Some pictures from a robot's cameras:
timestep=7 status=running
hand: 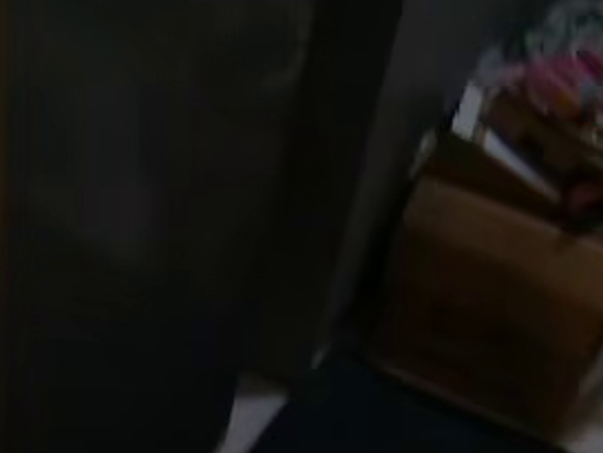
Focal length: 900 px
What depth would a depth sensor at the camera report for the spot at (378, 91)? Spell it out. One hundred twelve centimetres
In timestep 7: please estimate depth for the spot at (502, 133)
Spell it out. One hundred thirty-six centimetres
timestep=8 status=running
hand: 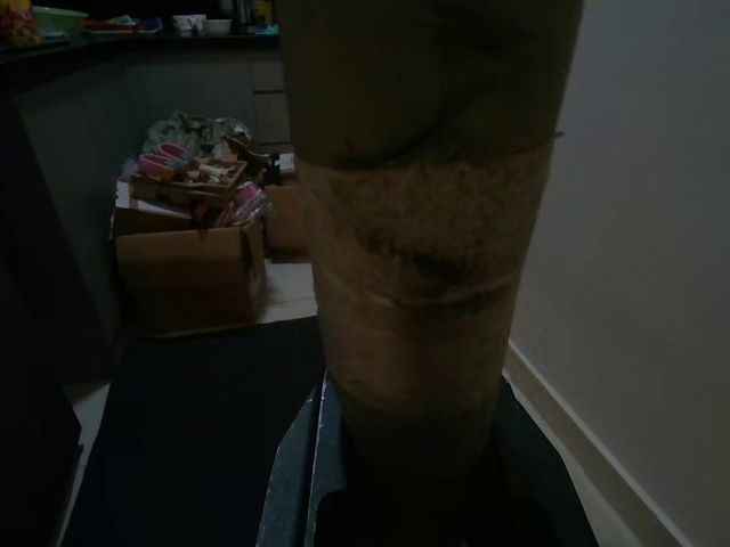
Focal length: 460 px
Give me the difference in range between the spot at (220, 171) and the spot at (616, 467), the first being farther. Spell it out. Fifty-four centimetres
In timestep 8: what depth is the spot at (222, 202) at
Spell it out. One hundred thirty-two centimetres
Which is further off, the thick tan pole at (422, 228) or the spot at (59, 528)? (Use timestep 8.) The spot at (59, 528)
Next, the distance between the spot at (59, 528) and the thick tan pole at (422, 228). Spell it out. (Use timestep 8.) One hundred nine centimetres
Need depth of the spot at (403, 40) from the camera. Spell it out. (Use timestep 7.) One hundred thirteen centimetres
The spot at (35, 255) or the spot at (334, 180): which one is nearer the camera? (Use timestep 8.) The spot at (334, 180)
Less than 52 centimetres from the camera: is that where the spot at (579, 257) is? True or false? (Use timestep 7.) False
